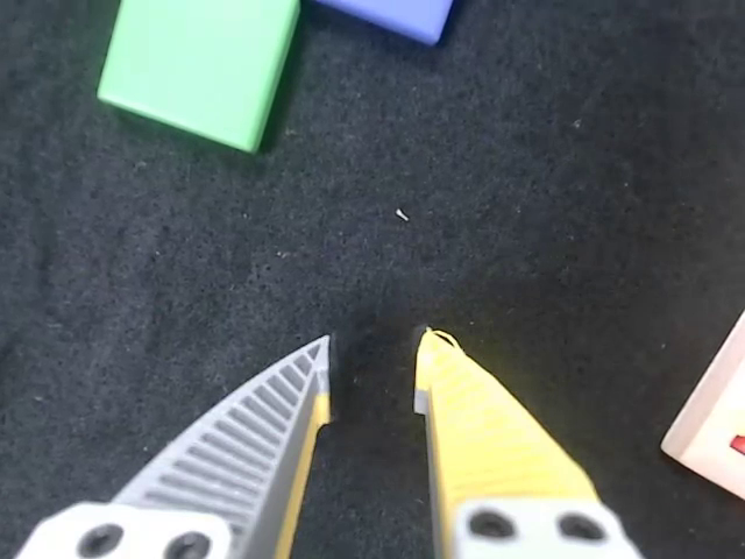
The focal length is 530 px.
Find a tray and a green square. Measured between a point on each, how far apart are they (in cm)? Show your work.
Tray: pixel (710, 419), depth ~ 13.8 cm
Green square: pixel (198, 64), depth ~ 11.8 cm
Difference in the image plane ~ 15.3 cm
Depth difference = 13.8 - 11.8 = 2.0 cm
Distance = sqrt(difference in the image plane**2 + depth difference**2) = sqrt(15.3**2 + 2.0**2) = 15.4 cm
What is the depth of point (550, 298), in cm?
13.7
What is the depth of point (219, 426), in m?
0.098
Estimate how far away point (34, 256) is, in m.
0.128
